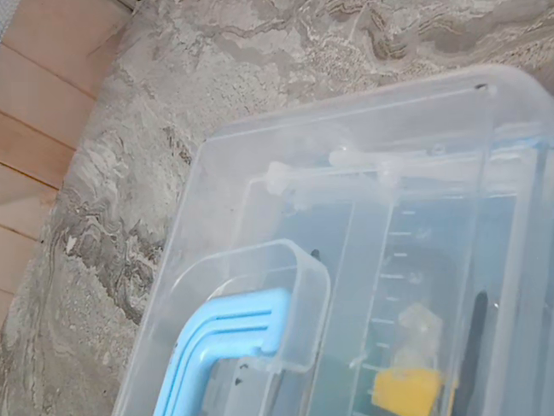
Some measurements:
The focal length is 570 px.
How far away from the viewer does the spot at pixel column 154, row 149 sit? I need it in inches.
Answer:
21.8
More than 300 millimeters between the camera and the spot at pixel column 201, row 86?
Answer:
Yes
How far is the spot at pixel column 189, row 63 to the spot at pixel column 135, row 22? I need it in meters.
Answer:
0.198
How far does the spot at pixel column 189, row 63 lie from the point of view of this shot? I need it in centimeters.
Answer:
56.6
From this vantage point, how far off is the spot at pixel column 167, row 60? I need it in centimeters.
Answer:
60.9
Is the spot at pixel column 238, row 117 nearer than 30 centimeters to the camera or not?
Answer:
No
